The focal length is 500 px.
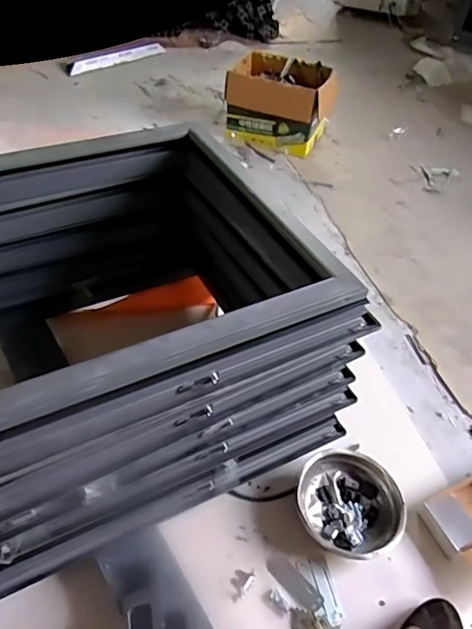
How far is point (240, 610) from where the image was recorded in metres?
0.773

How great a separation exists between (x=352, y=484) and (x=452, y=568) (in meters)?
0.209

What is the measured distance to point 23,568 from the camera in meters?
0.709

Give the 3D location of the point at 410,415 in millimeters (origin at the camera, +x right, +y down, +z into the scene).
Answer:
(372, 215, 1068)

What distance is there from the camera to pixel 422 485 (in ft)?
3.215

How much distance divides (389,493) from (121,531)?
0.462m

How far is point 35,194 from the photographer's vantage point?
937mm

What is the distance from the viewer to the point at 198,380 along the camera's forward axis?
1.974ft

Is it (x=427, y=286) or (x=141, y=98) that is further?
(x=141, y=98)

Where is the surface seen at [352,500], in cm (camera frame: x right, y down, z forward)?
(21.1, 33.5, 90.4)

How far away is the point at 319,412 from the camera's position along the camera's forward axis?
913mm

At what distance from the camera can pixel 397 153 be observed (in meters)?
1.918

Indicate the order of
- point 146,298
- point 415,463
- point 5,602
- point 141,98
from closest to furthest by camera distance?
point 5,602
point 415,463
point 146,298
point 141,98

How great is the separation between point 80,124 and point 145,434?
1512 mm

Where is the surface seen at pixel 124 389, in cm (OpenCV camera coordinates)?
(-12.2, 8.2, 54.8)

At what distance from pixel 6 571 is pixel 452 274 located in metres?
1.275

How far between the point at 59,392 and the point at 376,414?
0.763 metres

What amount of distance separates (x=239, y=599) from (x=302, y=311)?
18.79 inches

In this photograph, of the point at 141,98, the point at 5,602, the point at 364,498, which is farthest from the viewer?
the point at 141,98

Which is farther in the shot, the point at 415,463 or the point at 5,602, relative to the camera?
the point at 415,463

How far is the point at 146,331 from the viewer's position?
1.186 metres

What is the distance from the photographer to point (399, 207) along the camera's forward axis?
1671mm

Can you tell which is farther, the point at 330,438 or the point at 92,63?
the point at 92,63
